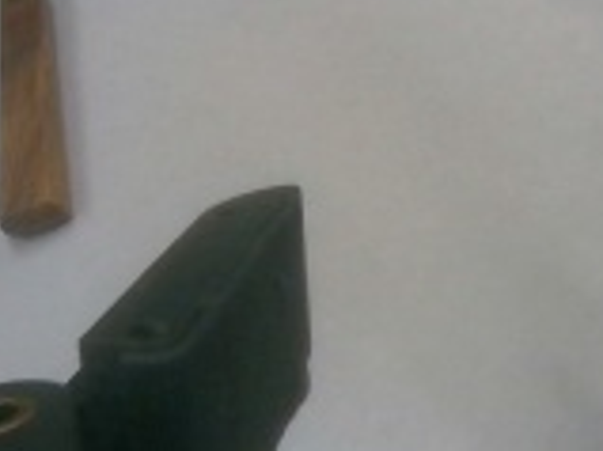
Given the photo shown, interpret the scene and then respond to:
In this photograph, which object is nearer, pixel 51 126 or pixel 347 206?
pixel 347 206

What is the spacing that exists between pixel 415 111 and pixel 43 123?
10.3 cm

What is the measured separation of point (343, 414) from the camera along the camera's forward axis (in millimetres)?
177

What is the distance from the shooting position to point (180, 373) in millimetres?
69

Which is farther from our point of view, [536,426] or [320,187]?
[320,187]

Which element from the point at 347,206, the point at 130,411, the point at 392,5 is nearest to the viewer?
the point at 130,411

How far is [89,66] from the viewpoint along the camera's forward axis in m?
0.268

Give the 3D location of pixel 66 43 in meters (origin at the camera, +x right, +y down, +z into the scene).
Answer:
(-0.071, -0.057, 0.278)

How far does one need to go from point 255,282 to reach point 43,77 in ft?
0.628

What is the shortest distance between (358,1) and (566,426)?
14.1cm

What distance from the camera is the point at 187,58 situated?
0.255 metres

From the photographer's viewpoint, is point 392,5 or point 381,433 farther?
point 392,5

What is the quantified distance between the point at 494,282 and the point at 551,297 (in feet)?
0.044

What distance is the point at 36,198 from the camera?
22.9 cm

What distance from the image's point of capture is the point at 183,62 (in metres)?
0.254

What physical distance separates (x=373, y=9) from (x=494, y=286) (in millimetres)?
100

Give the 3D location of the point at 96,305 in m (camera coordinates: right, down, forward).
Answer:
(-0.047, 0.019, 0.216)

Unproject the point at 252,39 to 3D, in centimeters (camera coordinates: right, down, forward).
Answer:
(-1.3, -5.5, 25.0)

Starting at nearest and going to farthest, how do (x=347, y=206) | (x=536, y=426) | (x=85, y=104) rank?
1. (x=536, y=426)
2. (x=347, y=206)
3. (x=85, y=104)

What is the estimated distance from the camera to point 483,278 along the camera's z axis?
0.181 meters

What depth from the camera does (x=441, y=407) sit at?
0.555 ft

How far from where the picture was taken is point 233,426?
7.9cm
